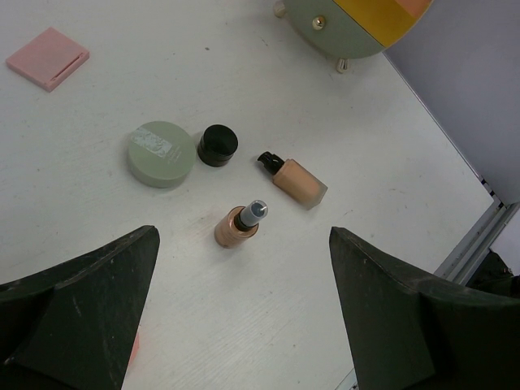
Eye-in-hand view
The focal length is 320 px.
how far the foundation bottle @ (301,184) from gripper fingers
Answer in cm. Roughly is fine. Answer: 28
